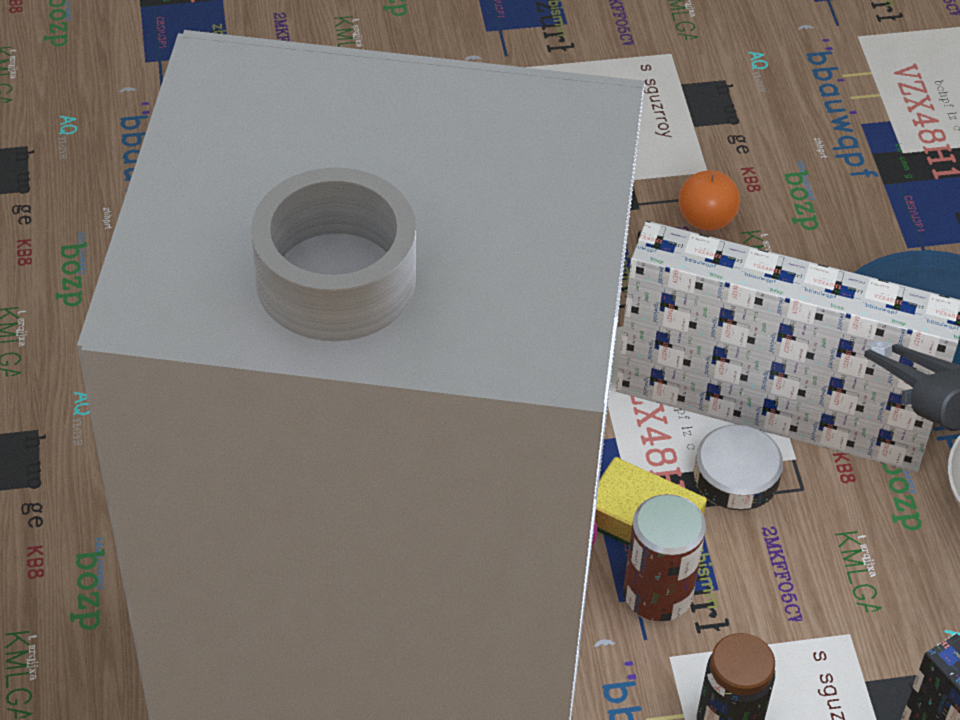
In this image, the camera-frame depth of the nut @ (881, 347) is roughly 1.91 meters.
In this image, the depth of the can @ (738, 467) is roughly 2.10 meters.
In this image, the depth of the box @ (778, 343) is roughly 2.06 meters.
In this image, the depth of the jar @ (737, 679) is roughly 1.86 meters.
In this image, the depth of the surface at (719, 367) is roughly 2.11 meters.
